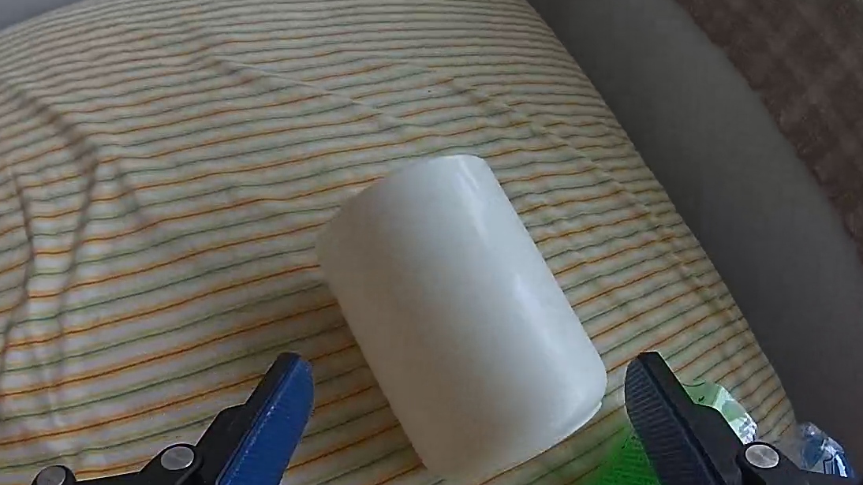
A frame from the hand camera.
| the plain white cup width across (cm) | 6.8 |
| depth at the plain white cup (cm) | 13.4 |
